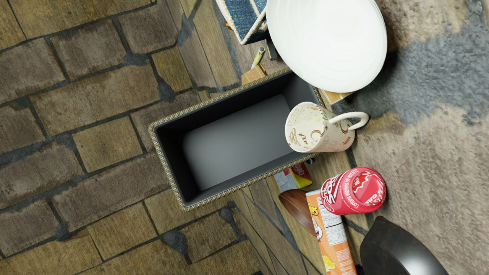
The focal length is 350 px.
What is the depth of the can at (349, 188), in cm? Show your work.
Endpoints: (320, 191), (386, 191)
Physical span ≈ 11.7 cm
Apparent span = 386 − 320 = 66 px
Distance from the camera = focal length × physical span ÷ apparent span = 350 × 11.7 ÷ 66 = 62.0 cm
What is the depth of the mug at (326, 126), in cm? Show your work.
Endpoints: (285, 123), (354, 136)
Physical span ≈ 11.5 cm
Apparent span = √((354 − 285)² + (136 − 123)²) = 70 px
Distance from the camera = focal length × physical span ÷ apparent span = 350 × 11.5 ÷ 70 = 57.5 cm
